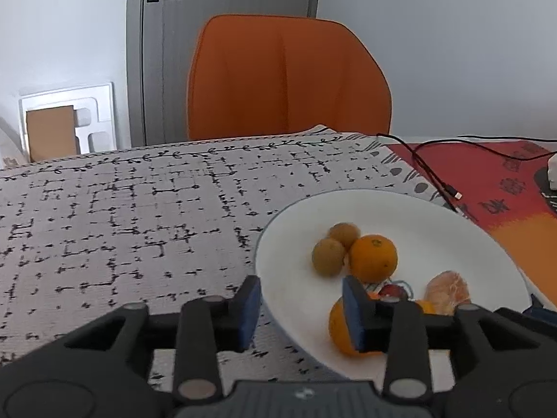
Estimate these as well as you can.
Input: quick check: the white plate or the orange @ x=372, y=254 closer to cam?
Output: orange
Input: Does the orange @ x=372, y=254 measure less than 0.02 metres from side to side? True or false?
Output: false
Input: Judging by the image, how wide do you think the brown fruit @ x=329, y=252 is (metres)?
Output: 0.024
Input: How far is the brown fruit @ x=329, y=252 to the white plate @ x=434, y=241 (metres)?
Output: 0.101
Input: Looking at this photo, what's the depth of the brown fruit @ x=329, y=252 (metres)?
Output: 0.266
